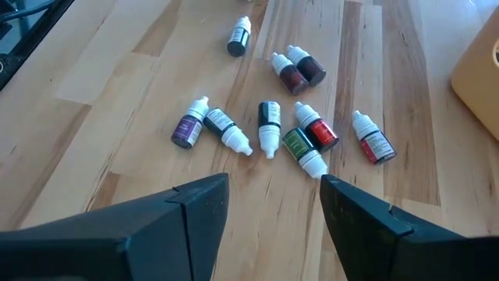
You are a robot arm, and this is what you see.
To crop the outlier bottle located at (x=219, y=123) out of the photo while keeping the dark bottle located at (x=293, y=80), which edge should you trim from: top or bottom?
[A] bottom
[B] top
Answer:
A
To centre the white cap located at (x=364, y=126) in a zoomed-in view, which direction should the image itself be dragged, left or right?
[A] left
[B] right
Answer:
A
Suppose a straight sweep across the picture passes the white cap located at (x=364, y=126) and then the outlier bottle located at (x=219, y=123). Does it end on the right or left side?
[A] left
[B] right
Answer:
A
